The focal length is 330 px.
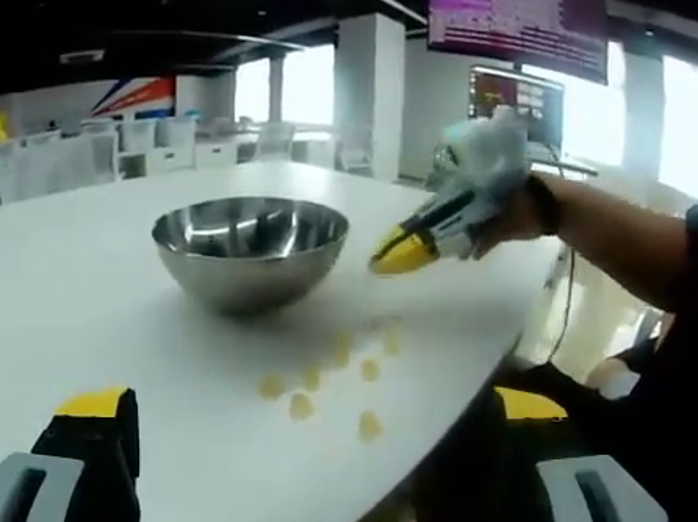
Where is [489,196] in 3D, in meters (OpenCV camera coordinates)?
(0.131, -0.057, 0.284)

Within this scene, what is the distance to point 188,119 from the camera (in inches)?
85.16

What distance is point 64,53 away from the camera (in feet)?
11.141

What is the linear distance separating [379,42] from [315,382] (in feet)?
16.303

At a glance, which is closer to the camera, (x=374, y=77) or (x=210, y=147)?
(x=210, y=147)

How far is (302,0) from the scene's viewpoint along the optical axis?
348.6 cm

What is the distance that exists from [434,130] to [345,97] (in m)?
1.493

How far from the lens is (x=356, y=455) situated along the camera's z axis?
7.21 inches

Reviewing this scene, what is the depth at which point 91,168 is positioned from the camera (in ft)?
4.020

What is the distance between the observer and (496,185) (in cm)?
27.4

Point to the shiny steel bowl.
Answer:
(251, 250)

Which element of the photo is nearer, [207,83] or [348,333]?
[348,333]

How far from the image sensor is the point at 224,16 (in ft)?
12.279

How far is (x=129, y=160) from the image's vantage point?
1938 millimetres

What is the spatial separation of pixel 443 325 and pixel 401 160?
17.325 feet

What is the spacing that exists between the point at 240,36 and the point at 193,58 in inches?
58.67

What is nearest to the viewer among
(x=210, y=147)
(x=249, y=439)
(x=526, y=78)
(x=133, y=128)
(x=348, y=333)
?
(x=249, y=439)

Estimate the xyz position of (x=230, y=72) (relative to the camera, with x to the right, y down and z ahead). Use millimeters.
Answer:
(-2334, -3829, 5649)
